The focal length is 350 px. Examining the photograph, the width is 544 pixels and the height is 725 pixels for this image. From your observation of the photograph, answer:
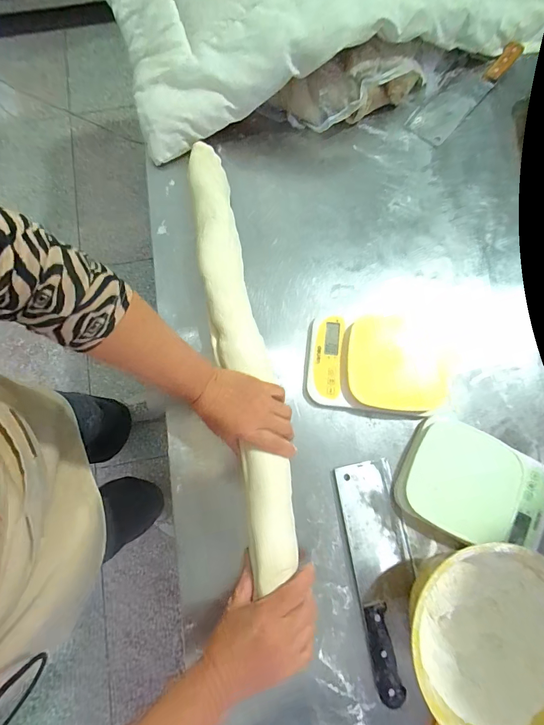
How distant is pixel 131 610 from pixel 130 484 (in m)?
0.428

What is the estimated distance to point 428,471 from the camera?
53.9cm

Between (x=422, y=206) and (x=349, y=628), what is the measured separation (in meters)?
0.659

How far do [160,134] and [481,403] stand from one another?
68.5 cm

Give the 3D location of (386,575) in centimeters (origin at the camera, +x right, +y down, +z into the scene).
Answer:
(15.6, 28.8, 47.8)

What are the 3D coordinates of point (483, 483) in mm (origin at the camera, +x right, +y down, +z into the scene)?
(306, 175, 509)

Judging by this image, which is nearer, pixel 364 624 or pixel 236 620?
pixel 236 620

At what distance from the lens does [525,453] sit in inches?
20.24

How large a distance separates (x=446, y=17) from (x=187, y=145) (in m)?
0.469

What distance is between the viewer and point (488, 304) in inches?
23.11

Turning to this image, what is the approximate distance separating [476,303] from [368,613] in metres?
0.491

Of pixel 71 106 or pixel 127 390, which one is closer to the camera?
pixel 127 390

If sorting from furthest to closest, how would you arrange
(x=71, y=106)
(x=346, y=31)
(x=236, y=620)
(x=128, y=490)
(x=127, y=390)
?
(x=71, y=106) > (x=127, y=390) > (x=128, y=490) > (x=346, y=31) > (x=236, y=620)

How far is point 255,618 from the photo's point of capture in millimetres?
395

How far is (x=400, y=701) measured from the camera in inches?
16.76

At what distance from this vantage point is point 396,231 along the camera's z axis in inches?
24.00

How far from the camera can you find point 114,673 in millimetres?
1092

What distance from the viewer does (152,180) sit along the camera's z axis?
2.029ft

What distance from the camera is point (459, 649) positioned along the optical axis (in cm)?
41.6

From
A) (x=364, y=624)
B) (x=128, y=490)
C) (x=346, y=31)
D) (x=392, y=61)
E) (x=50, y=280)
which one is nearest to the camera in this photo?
(x=50, y=280)

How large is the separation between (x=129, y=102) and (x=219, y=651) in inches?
75.26

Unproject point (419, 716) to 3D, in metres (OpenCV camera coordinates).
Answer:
(0.181, 0.436, 0.434)
